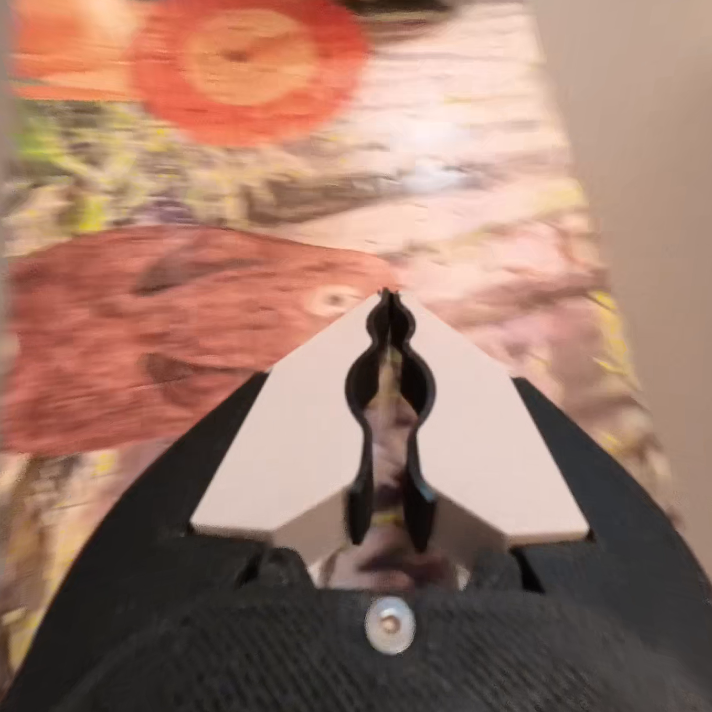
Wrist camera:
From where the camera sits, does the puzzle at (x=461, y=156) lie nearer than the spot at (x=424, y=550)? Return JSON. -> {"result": false}
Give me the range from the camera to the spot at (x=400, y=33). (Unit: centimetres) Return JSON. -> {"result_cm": 17.9}
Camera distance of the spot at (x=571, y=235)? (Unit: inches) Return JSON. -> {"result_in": 6.3}
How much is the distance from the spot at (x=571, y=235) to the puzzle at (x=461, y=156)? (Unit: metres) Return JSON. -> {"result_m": 0.056}
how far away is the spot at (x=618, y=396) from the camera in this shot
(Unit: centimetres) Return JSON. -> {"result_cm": 14.8}
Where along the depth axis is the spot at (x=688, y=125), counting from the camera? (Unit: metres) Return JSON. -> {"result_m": 0.170}
